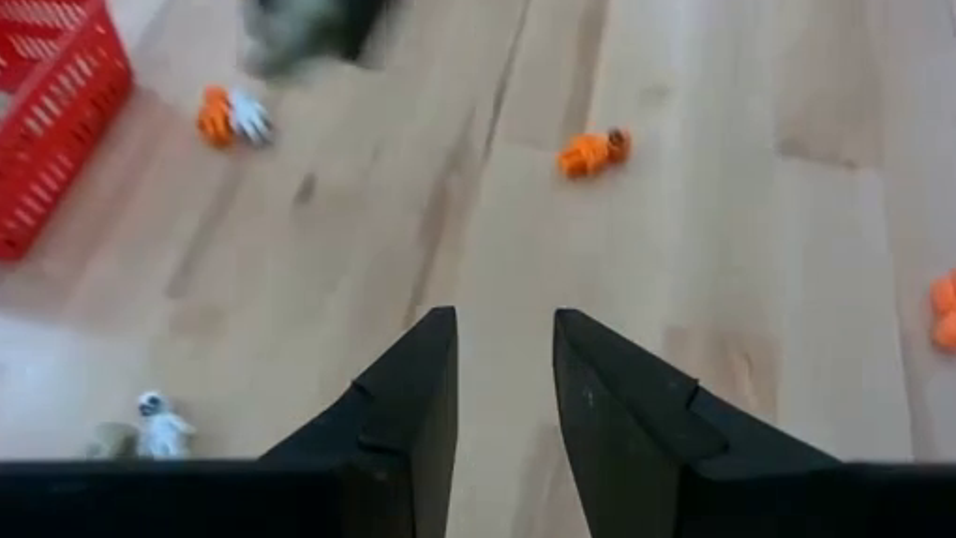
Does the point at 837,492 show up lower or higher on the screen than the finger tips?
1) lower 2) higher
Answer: 1
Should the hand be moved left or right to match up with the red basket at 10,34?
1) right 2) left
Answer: 2
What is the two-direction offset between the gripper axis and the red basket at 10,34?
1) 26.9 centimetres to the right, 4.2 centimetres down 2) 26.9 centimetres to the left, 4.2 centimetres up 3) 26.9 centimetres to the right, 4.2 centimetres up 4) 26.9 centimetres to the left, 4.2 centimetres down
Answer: 2
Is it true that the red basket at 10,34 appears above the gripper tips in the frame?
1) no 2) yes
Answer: 2
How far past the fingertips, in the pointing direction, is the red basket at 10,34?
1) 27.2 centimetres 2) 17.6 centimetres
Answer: 1
